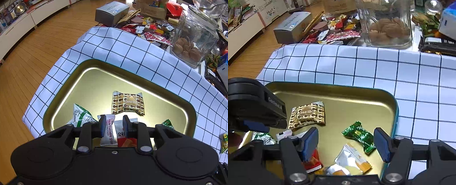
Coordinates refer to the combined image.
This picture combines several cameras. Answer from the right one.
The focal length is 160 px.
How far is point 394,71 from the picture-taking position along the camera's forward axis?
295 millimetres

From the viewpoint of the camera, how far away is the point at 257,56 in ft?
4.597

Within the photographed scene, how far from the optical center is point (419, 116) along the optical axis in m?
0.245

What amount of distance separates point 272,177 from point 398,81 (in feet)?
0.911

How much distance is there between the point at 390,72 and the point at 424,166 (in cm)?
18.0

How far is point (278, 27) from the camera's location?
467mm

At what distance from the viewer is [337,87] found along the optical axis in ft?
0.981

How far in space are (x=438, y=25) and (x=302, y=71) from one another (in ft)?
1.128

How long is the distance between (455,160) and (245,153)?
105 millimetres

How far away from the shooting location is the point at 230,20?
1526 millimetres

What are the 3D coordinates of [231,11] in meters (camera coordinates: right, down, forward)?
(-1.428, -1.038, 1.555)

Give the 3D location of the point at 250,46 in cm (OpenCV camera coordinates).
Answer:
(-110.1, -54.3, 169.3)

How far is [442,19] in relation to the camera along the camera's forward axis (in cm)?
28.6

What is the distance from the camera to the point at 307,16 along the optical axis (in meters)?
0.501

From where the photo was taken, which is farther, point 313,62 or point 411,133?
point 313,62

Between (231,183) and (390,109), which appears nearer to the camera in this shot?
(231,183)
